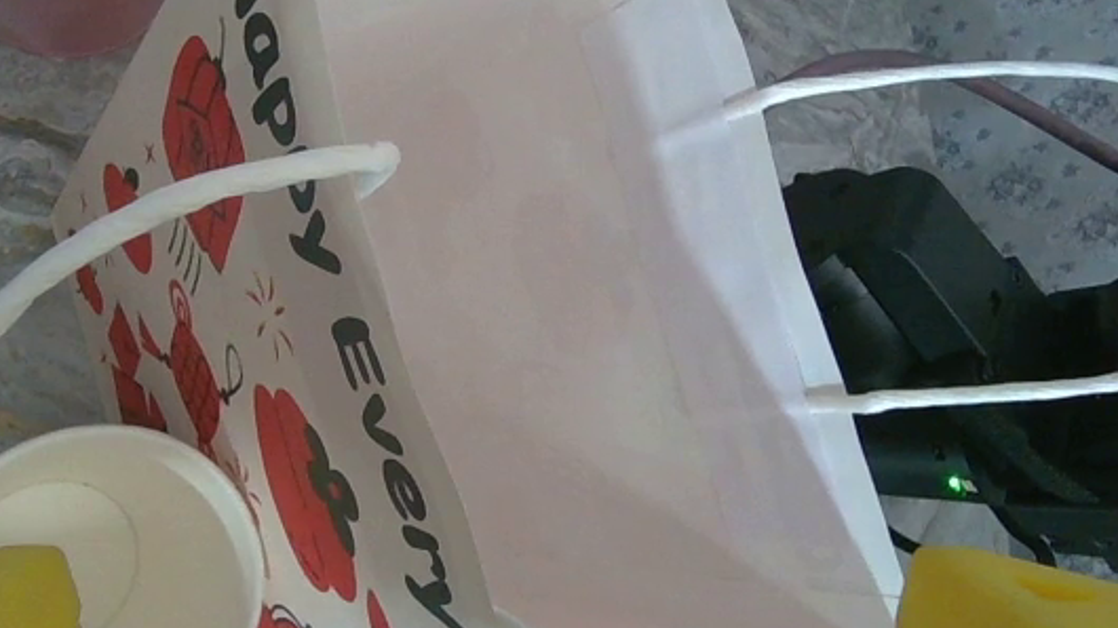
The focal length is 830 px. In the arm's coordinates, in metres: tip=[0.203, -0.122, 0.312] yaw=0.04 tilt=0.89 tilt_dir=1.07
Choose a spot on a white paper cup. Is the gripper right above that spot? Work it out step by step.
White paper cup: pixel (152, 527)
Spot straight below the gripper: (107, 537)
Error right in the image ≈ 0.011 m
Error up in the image ≈ 0.004 m
Image right, in the arm's axes = (cos(yaw), sin(yaw)) = (cos(0.04), sin(0.04)) = (0.999, 0.040)
Image up, in the arm's axes = (-sin(yaw), cos(yaw)) = (-0.040, 0.999)
Move = error right · image right + error up · image up = 0.011 · (0.999, 0.040) + 0.004 · (-0.040, 0.999) = (0.011, 0.004) m
Goal = tip + move = (0.203, -0.122) + (0.011, 0.004) = (0.214, -0.118) m
Length of the move = √(0.011² + 0.004²) = 0.012 m
Lined up (within 0.02 m)? 0.012 < 0.02, so yes
